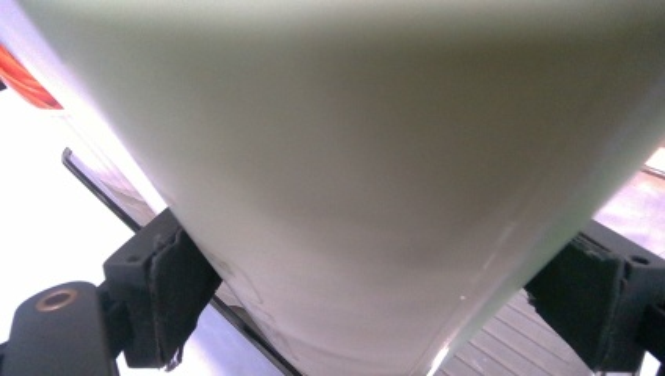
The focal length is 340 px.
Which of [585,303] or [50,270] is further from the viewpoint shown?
[50,270]

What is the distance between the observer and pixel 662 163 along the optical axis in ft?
0.481

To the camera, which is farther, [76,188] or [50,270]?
[76,188]

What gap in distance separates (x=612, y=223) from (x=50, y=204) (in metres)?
0.356

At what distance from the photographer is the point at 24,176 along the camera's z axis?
26.8 centimetres

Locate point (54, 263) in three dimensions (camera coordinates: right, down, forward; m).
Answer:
(-0.180, 0.050, 0.219)

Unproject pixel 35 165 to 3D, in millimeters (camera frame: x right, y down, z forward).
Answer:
(-240, -18, 274)

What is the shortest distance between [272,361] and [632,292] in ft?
0.520

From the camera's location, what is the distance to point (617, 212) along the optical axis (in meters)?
0.165

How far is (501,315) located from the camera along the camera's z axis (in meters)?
0.181

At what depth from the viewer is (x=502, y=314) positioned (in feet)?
0.597

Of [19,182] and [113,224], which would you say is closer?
[113,224]

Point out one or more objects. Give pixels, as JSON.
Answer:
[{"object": "bottle", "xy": [377, 171]}]

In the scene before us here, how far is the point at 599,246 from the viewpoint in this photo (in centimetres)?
6.8

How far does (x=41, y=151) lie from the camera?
11.18 inches

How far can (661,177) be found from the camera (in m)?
0.146
